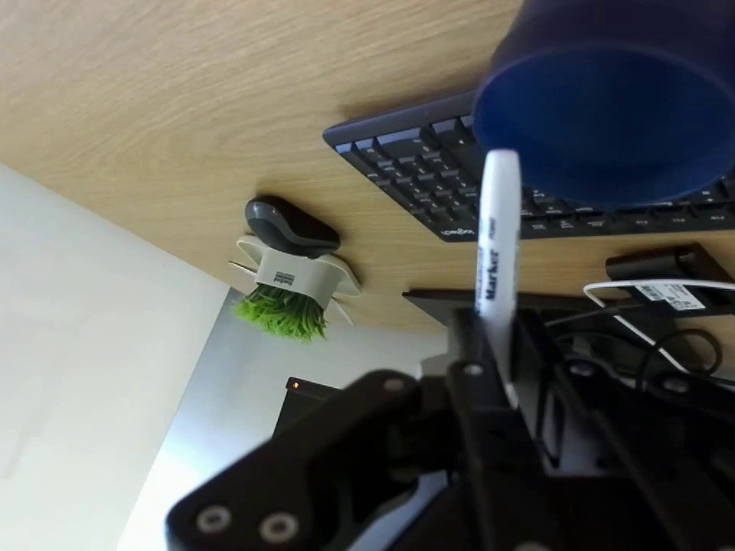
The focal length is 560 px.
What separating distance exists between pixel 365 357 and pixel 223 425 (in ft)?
1.280

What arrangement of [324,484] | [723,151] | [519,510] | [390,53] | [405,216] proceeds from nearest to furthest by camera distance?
[519,510]
[324,484]
[723,151]
[390,53]
[405,216]

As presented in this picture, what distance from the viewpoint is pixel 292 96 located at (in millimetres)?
364

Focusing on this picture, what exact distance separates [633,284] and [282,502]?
37.1 cm

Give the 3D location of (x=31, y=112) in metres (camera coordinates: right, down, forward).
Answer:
(-0.309, -0.151, 0.538)

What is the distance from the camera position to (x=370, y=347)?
0.969m

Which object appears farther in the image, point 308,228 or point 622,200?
point 308,228

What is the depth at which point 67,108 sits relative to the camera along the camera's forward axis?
503mm

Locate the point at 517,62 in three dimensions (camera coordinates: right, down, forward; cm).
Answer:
(4.1, -5.8, 15.2)

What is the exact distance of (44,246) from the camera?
869 millimetres

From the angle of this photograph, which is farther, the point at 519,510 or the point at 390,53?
the point at 390,53

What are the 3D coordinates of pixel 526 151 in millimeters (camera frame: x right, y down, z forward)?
(57, -44, 199)

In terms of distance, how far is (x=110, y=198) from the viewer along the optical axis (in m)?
0.719

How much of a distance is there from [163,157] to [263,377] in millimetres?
681

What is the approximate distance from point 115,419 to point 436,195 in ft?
2.722

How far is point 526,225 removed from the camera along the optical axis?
37.5 cm

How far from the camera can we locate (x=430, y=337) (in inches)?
34.02

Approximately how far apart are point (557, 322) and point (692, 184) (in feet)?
1.258

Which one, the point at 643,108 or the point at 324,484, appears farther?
the point at 643,108

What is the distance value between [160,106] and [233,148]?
62 mm

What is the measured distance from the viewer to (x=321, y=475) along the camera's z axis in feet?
0.307

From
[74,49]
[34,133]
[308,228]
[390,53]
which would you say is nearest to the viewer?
[390,53]

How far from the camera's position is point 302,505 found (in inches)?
3.41
